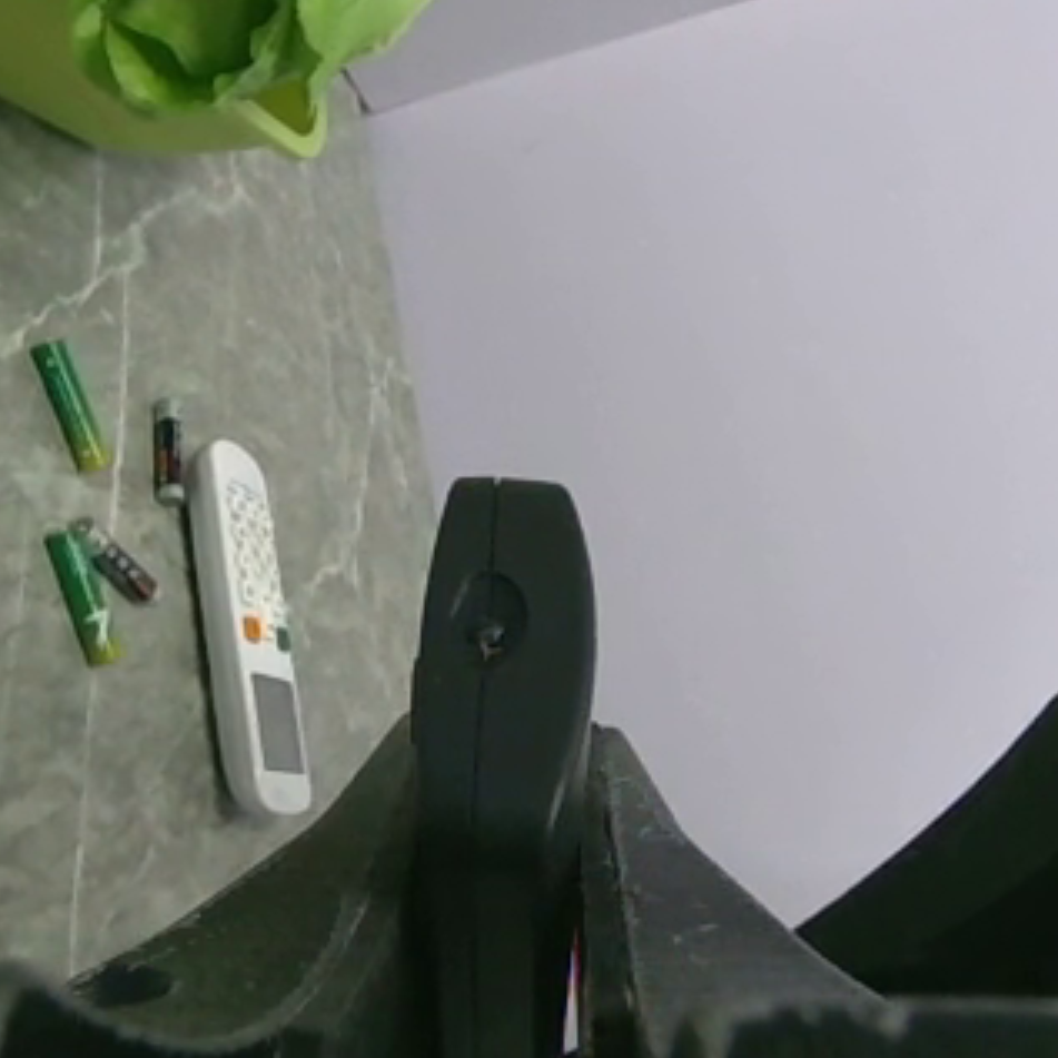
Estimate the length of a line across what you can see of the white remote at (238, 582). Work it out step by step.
True size ≈ 14.2 cm
Endpoints: (219, 441), (271, 814)
Size in pixels = √((271 - 219)² + (814 - 441)²) = 377 px
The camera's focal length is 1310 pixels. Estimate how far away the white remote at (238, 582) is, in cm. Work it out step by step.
Depth = focal length · true size / size in pixels = 1310 · 14.2 / 377 = 49.3 cm
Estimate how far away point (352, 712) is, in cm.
62.8
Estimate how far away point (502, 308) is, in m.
0.92
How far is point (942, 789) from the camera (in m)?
0.81
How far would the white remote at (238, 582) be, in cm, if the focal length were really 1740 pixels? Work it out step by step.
Depth = focal length · true size / size in pixels = 1740 · 14.2 / 377 = 65.5 cm
